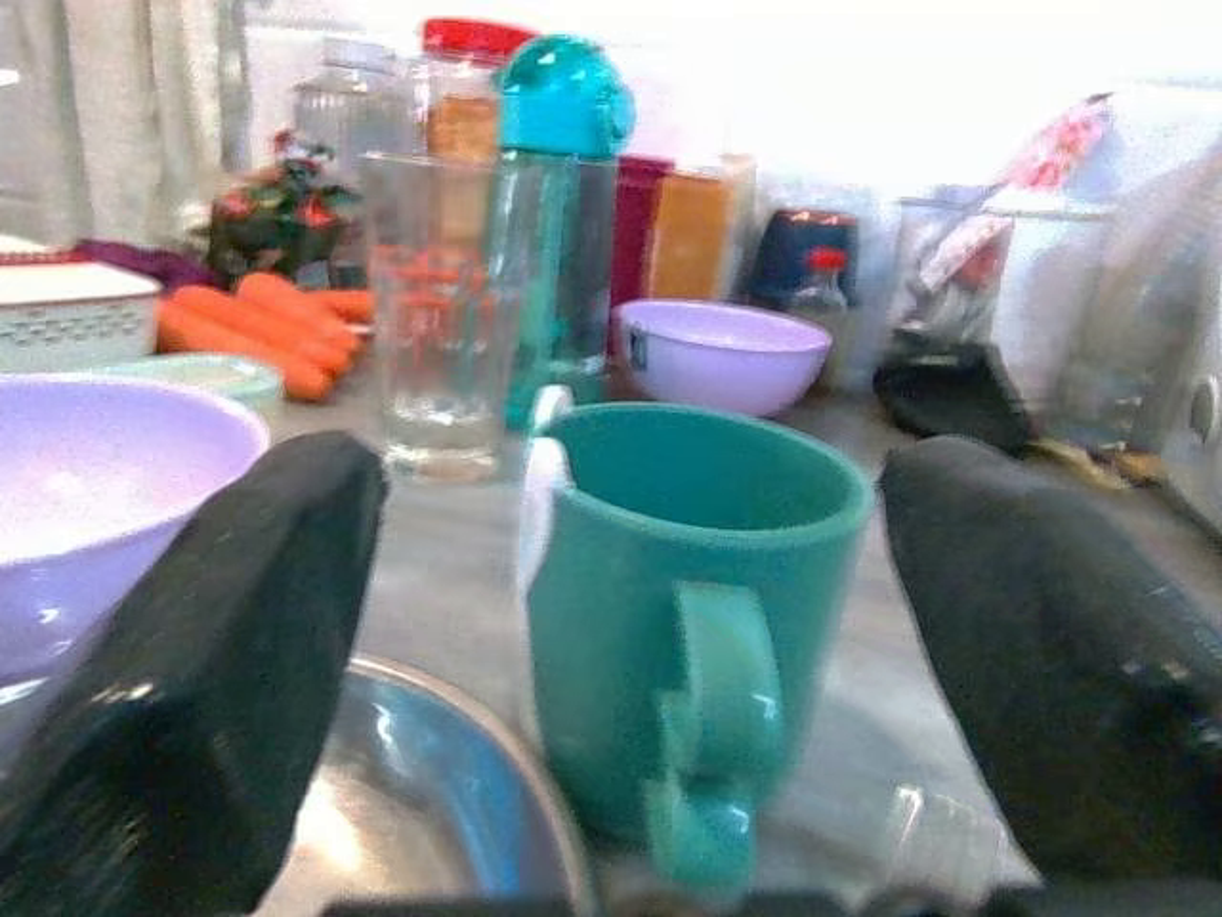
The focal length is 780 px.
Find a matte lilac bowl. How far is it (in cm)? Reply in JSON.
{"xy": [711, 354], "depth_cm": 45.9}
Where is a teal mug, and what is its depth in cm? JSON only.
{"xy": [690, 535], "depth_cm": 14.5}
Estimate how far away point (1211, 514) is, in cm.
39.5
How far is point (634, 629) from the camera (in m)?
0.15
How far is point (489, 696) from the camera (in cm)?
23.0
